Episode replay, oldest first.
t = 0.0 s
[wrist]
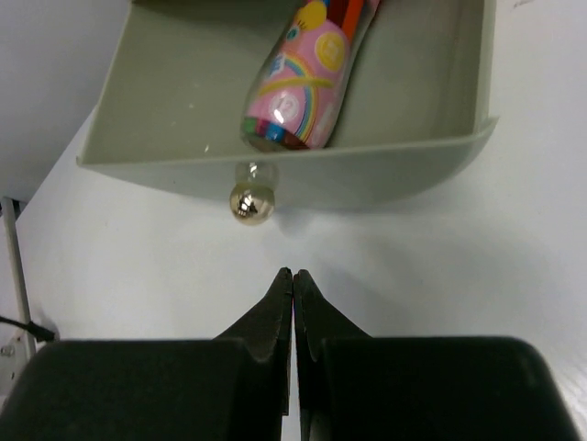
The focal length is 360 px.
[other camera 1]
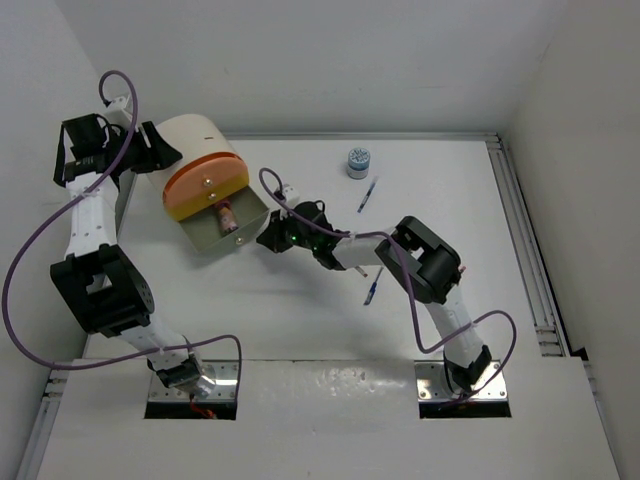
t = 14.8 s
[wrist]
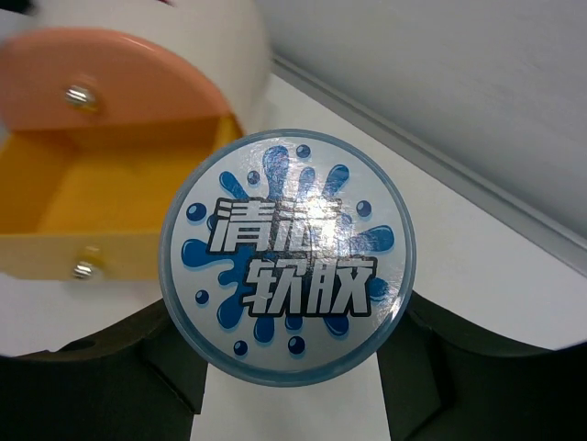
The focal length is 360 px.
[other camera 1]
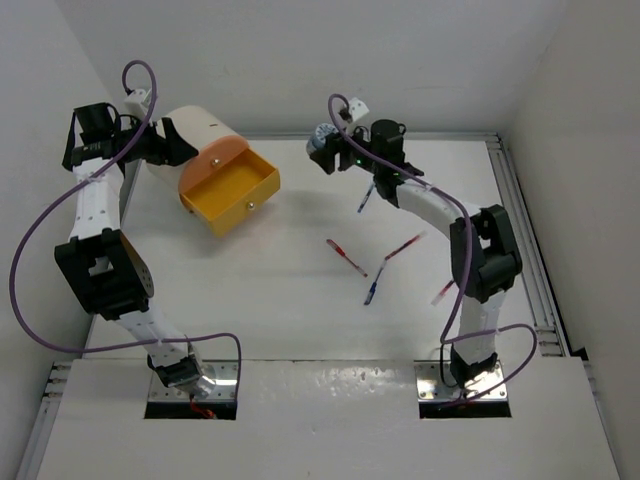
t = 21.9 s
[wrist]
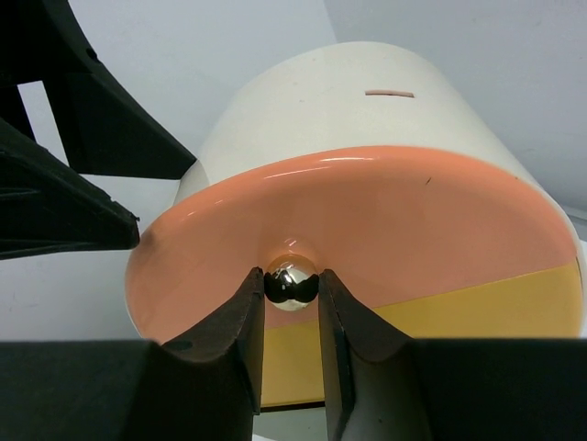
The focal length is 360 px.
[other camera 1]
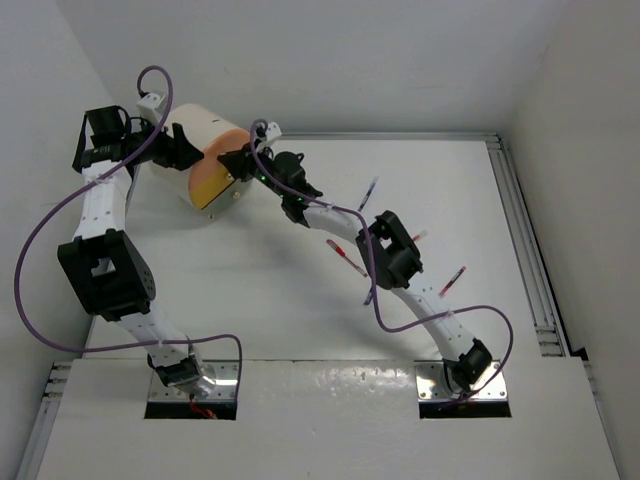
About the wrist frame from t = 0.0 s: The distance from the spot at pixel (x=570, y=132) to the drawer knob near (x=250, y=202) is 0.15 metres.
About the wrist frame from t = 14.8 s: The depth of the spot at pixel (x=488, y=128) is 0.42 metres.
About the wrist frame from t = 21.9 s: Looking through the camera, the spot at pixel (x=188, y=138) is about 0.51 metres away.
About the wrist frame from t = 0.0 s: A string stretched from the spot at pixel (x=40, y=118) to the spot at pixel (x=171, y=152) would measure 0.39 metres.
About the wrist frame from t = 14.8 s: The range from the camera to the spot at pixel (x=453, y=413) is 0.07 metres.
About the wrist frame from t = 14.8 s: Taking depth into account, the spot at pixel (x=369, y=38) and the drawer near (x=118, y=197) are 0.37 metres apart.
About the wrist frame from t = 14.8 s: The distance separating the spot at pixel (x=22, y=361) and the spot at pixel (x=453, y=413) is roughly 0.07 metres.
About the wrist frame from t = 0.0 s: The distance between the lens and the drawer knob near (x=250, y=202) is 0.17 metres.
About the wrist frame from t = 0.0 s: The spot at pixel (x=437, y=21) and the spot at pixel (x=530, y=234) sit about 0.13 metres from each other.
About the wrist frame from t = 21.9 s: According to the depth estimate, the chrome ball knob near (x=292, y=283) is 0.14 metres from the camera.
